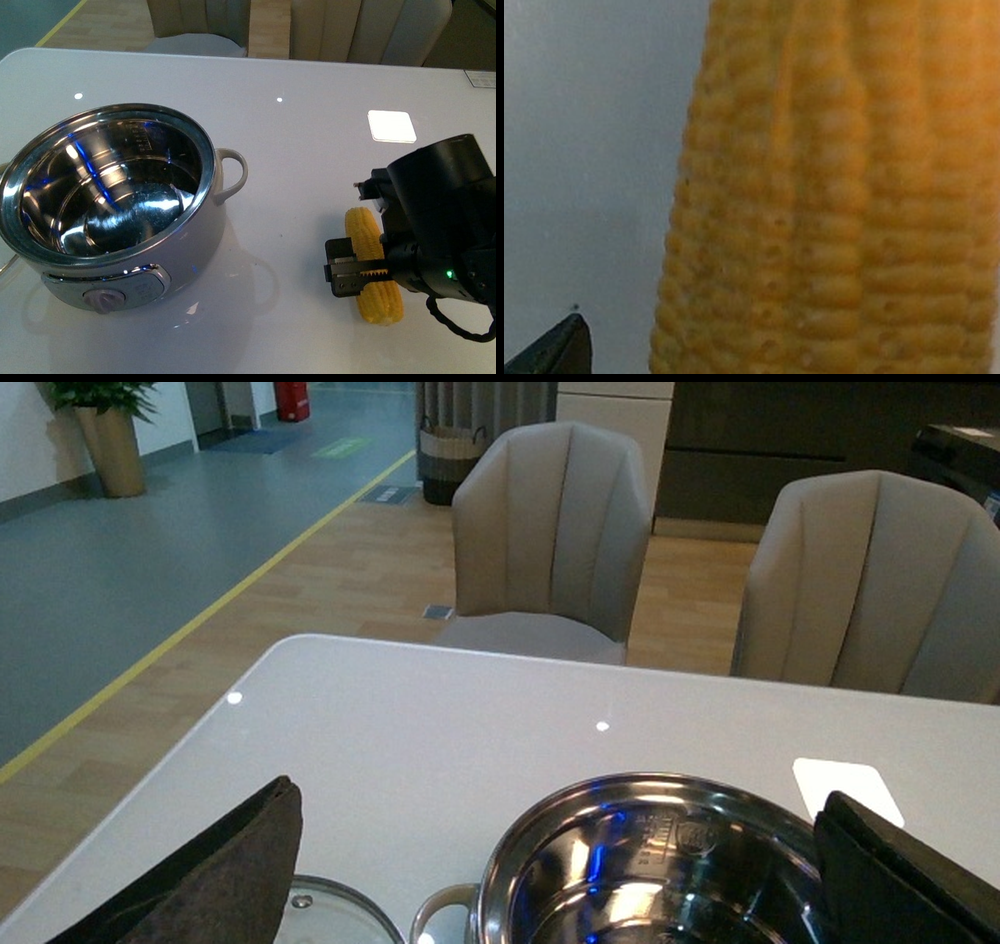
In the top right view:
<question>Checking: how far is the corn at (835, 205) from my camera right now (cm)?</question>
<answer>7.6 centimeters</answer>
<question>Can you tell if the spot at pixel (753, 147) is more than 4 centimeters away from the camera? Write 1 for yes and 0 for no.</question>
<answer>1</answer>
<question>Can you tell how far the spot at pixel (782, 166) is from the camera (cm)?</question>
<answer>7.8 centimeters</answer>
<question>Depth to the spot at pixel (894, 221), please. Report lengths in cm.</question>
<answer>7.5 centimeters</answer>
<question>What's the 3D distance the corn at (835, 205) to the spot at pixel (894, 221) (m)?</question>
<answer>0.007 meters</answer>
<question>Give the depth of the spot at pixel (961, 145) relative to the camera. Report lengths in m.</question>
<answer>0.077 meters</answer>
